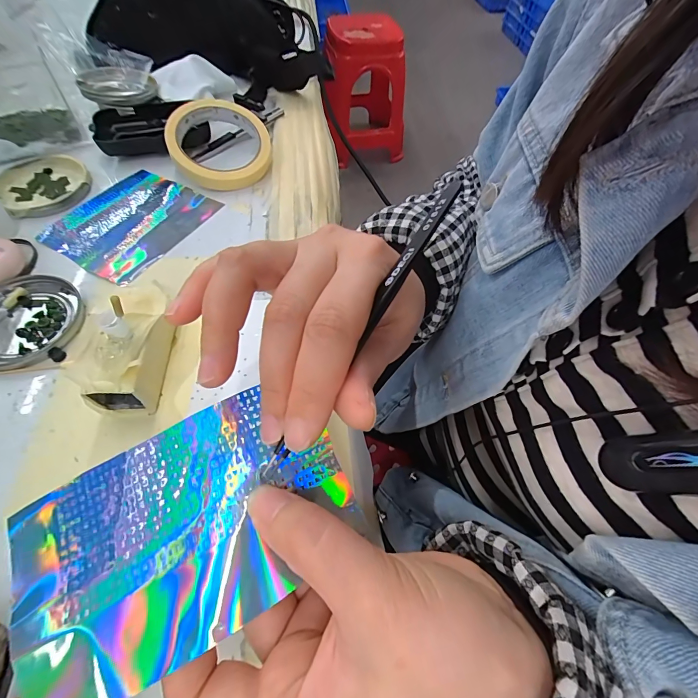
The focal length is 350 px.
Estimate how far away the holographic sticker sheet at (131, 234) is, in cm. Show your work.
Opposite edges: (38, 241), (223, 205)
True size: about 17.2 cm
Size in pixels = sqrt((223 - 38)^2 + (241 - 205)^2) = 188 px
Depth = focal length * true size / size in pixels = 350 * 17.2 / 188 = 32.0 cm
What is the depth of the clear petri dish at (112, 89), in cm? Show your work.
Opposite edges: (77, 86), (158, 86)
True size: about 9.1 cm
Size in pixels = 158 - 77 = 81 px
Depth = focal length * true size / size in pixels = 350 * 9.1 / 81 = 39.3 cm
